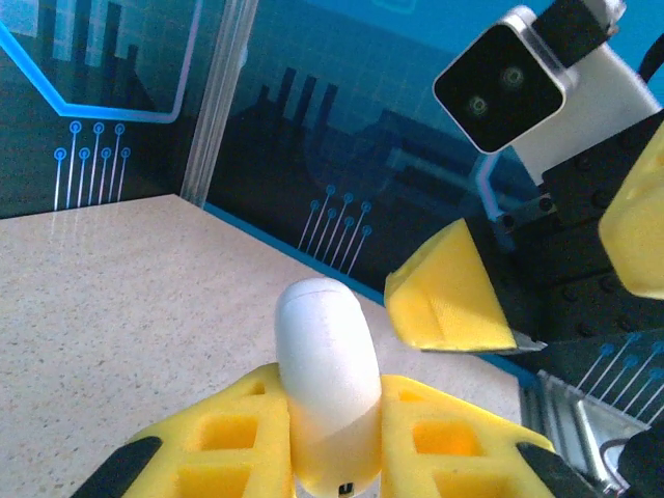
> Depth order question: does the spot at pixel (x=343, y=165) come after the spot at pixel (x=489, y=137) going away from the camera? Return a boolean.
True
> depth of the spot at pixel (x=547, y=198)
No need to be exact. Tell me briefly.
It's roughly 173 mm from the lens.
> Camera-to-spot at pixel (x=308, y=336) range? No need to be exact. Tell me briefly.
Its depth is about 79 mm.
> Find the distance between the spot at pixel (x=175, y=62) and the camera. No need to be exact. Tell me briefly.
Maybe 668 mm.
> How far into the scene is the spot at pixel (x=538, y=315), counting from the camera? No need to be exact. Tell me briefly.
I'd say 173 mm.
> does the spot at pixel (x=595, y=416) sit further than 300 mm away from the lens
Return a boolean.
True
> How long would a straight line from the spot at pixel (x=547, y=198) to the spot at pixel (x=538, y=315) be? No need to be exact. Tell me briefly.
That's roughly 51 mm.
